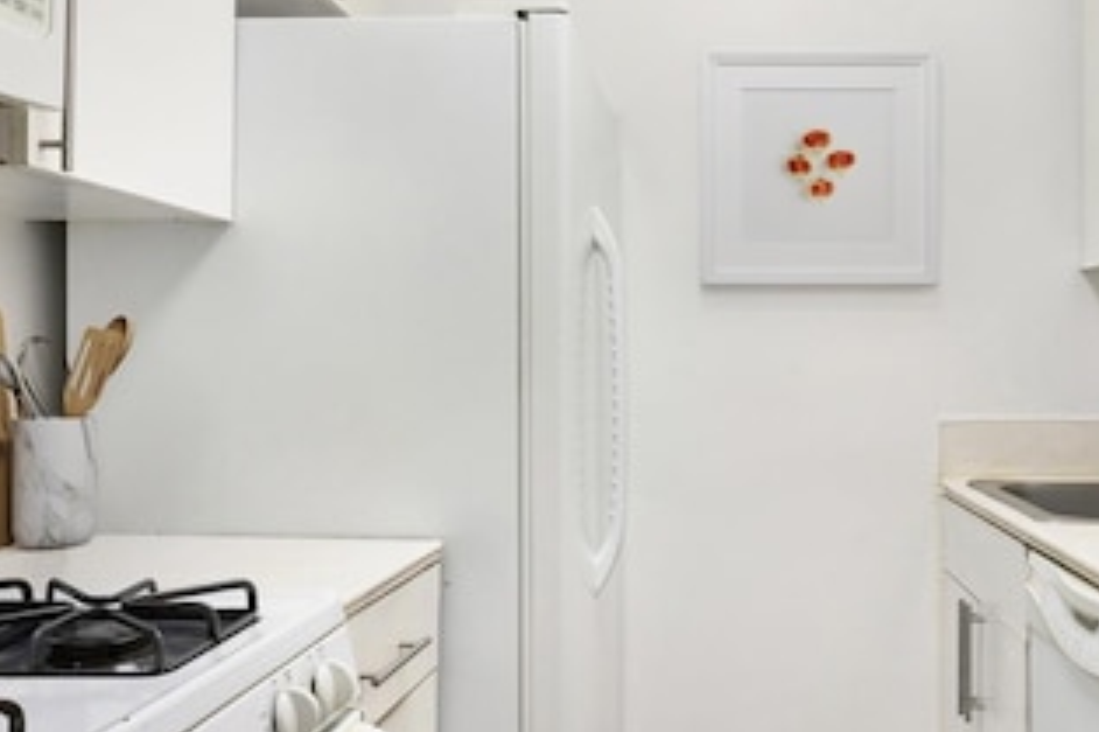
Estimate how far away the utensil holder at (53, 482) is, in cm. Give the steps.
Endpoints: (54, 416), (53, 548)
Real size ~ 18.7 cm
Size in the image = sqrt((54 - 53)**2 + (548 - 416)**2) = 132 px
Focal length ~ 1160 px
Distance = focal length * real size / size in the image = 1160 * 18.7 / 132 = 164.3 cm
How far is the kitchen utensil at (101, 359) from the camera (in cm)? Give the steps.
Endpoints: (118, 315), (72, 417)
Real size ~ 16.7 cm
Size in the image = sqrt((118 - 72)**2 + (417 - 315)**2) = 112 px
Distance = focal length * real size / size in the image = 1160 * 16.7 / 112 = 173.0 cm
